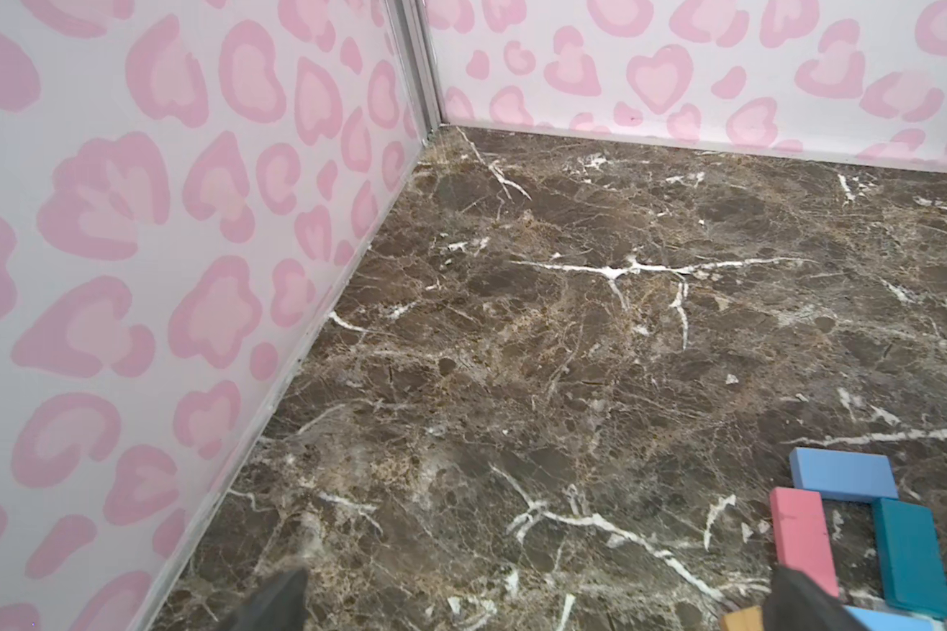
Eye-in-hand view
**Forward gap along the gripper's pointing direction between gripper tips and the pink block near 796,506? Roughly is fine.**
0.17 m.

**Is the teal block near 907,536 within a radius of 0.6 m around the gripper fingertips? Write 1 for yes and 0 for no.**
1

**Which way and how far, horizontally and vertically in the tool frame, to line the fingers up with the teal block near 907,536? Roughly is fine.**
Right: 0.24 m, then down: 0.16 m.

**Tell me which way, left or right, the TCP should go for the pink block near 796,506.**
Right.

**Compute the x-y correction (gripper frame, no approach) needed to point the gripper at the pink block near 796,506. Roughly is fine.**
Right: 0.17 m, then down: 0.16 m.

